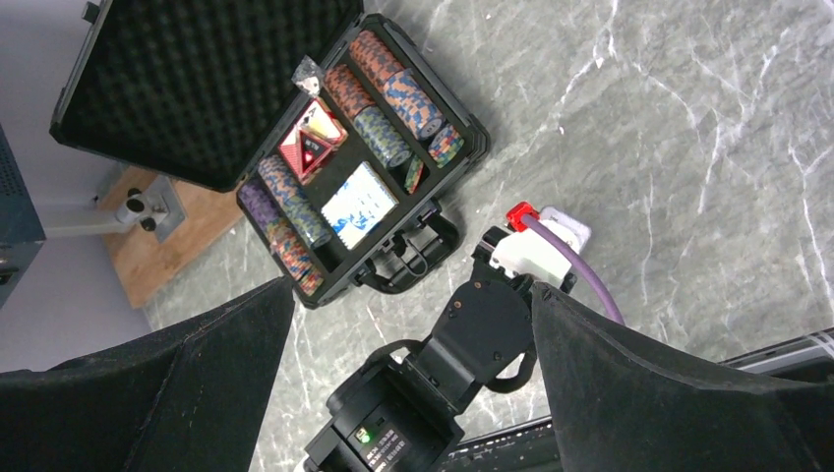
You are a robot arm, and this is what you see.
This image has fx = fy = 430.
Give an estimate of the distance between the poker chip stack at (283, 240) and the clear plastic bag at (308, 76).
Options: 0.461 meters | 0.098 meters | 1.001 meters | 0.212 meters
0.212 meters
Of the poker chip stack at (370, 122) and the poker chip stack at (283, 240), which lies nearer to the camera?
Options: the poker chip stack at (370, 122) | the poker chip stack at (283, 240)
the poker chip stack at (370, 122)
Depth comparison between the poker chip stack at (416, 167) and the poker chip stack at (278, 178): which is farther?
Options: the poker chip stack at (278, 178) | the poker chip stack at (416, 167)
the poker chip stack at (278, 178)
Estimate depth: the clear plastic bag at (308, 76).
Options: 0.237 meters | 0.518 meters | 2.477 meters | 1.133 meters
0.518 meters
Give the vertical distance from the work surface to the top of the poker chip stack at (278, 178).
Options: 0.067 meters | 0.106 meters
0.067 meters
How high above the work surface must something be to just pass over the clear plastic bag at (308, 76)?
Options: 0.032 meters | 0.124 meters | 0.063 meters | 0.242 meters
0.063 meters
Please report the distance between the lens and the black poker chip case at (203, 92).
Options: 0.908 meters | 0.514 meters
0.514 meters
